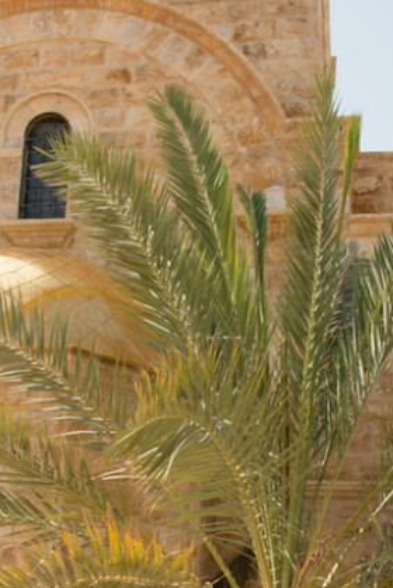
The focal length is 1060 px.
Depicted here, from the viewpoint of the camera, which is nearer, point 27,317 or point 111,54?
point 27,317

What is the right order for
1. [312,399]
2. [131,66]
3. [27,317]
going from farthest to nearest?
[131,66], [27,317], [312,399]

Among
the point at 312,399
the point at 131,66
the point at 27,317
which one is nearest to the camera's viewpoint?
the point at 312,399

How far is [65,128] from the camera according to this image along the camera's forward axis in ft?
28.6

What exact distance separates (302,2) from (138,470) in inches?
216

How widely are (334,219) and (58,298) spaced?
7.06 feet

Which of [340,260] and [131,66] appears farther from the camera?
[131,66]

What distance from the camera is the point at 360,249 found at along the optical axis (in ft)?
25.4

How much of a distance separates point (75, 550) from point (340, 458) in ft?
4.79

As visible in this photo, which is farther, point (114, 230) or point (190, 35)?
point (190, 35)

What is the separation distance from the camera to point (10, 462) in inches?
199

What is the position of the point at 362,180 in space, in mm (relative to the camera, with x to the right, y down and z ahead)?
(1294, -880, 8450)

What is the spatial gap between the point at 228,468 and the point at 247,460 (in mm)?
91

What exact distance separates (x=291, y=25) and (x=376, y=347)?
13.3 ft

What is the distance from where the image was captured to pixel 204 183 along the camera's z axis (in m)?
5.65

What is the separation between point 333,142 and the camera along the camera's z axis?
5500 mm

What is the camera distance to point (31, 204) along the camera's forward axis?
8.48 m

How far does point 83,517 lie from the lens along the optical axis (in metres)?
5.16

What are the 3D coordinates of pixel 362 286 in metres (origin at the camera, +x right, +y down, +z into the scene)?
(0.88, -0.03, 5.68)

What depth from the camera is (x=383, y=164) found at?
8.46 meters

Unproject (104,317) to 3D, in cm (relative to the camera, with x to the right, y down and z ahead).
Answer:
(-60, 16, 683)

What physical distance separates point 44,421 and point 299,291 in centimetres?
171

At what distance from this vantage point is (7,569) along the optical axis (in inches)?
212
